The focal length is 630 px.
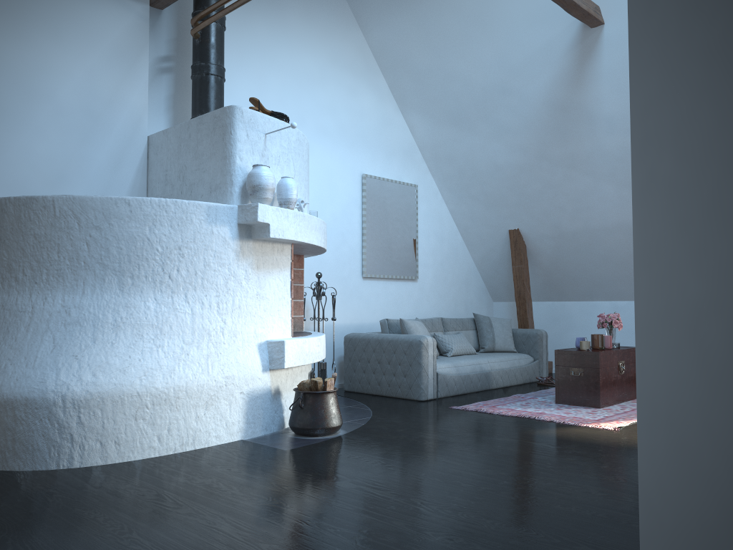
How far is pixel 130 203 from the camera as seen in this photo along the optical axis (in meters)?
4.03

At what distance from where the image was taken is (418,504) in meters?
2.86

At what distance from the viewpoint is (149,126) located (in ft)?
17.9

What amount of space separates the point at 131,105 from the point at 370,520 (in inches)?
156

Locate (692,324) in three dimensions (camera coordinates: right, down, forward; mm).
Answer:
(386, 58, 751)

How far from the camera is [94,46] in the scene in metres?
4.95

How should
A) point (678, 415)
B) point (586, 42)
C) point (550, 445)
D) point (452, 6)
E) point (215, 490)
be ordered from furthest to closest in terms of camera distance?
point (452, 6)
point (586, 42)
point (550, 445)
point (215, 490)
point (678, 415)

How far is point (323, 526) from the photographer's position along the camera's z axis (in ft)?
8.45

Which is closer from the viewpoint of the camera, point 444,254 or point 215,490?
point 215,490

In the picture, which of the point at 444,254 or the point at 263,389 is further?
the point at 444,254

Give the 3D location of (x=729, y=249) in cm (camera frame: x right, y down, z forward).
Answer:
(39, -3, 67)

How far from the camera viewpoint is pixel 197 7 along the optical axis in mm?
5388

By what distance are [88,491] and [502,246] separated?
631 cm

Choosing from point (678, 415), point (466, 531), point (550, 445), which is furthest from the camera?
point (550, 445)

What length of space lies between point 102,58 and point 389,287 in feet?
13.0

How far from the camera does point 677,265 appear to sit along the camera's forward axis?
787 millimetres

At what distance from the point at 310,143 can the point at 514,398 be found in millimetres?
3346

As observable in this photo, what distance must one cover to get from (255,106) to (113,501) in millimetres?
2931

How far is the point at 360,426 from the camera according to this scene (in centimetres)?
475

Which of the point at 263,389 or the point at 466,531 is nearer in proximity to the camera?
the point at 466,531

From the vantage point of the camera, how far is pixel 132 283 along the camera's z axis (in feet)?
13.1

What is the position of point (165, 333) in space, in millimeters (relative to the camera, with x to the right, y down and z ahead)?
(-1258, 366, 3978)

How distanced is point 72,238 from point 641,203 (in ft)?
12.5
